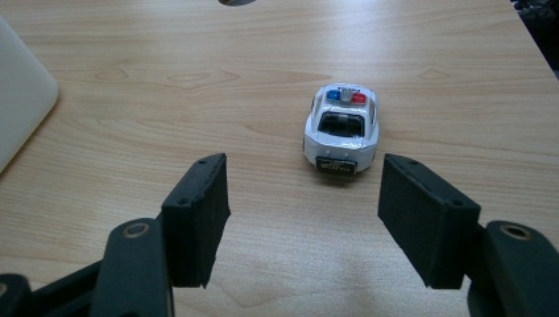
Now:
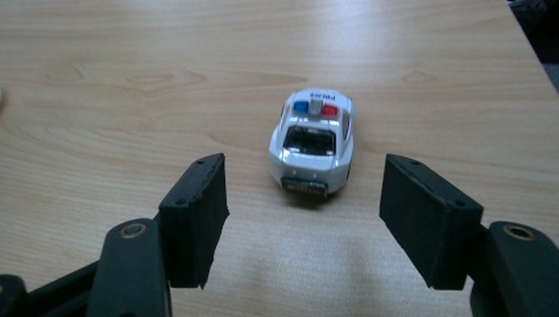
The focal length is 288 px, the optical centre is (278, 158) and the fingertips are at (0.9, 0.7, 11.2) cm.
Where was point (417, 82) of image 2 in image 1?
[432, 78]
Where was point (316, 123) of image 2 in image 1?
[347, 109]
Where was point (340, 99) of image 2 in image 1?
[365, 91]
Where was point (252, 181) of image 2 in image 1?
[286, 164]
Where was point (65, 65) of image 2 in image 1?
[110, 66]
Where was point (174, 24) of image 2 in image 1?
[207, 29]
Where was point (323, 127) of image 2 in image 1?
[353, 112]
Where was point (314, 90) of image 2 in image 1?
[341, 84]
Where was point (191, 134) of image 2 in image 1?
[229, 124]
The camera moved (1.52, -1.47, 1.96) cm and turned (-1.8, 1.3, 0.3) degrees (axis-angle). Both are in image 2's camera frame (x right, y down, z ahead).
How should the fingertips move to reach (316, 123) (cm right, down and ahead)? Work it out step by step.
Same point in image 1: (347, 109)
Lens distortion: small
Corrected for the turn = (347, 109) rotated by (1.8, -1.3, -0.3) degrees = (340, 100)
Parallax in x = 340 − 316 = 24 px
Pixels from centre = 340 − 278 = 62 px
Depth = (focal length × move right − pixels from centre × move ahead) / parallax = (288 × 1.52 − 62 × 1.96) / 24 = (437.76 − 121.52) / 24 = 316.24 / 24 = 13.2 cm
Right of the camera = (x − centre x) × depth / focal length = (316 − 278) × 13.2 / 288 = 1.7 cm
Down from the camera = (y − centre y) × depth / focal length = (123 − 158) × 13.2 / 288 = -1.6 cm
From the fingertips = (right, down, depth) − fingertips = (1.7, -1.6, 13.2) − (0.9, 0.7, 11.2) = (0.8, -2.3, 2.0) cm
Between the fingers? no
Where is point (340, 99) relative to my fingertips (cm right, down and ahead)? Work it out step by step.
Same point in image 1: (365, 91)
Lens distortion: small
Corrected for the turn = (365, 91) rotated by (1.8, -1.3, -0.3) degrees = (358, 81)
Parallax in x = 358 − 340 = 18 px
Pixels from centre = 358 − 278 = 80 px
Depth = (focal length × move right − pixels from centre × move ahead) / parallax = (288 × 1.52 − 80 × 1.96) / 18 = (437.76 − 156.8) / 18 = 280.96 / 18 = 15.6 cm
Right of the camera = (x − centre x) × depth / focal length = (340 − 278) × 15.6 / 288 = 3.4 cm
Down from the camera = (y − centre y) × depth / focal length = (99 − 158) × 15.6 / 288 = -3.2 cm
From the fingertips = (right, down, depth) − fingertips = (3.4, -3.2, 15.6) − (0.9, 0.7, 11.2) = (2.5, -3.9, 4.4) cm
Between the fingers? no
